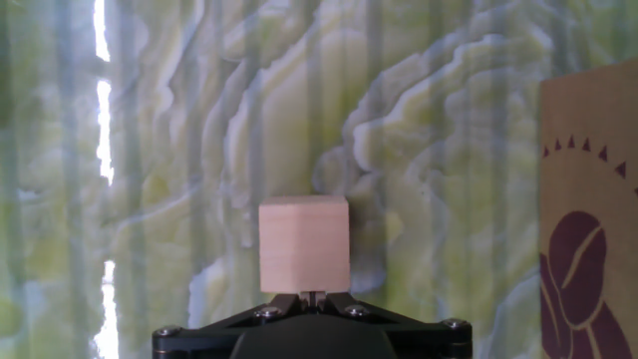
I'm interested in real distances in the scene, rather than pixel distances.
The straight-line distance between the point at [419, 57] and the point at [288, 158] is 10.7 cm.
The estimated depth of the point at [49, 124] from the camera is 29.2 cm.
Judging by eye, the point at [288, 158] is 29.6 cm from the camera.
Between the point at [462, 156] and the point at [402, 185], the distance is 4.4 cm.
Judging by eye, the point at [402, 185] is 29.8 cm from the camera.
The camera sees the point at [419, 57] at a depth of 29.3 cm.
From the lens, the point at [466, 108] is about 29.5 cm away.
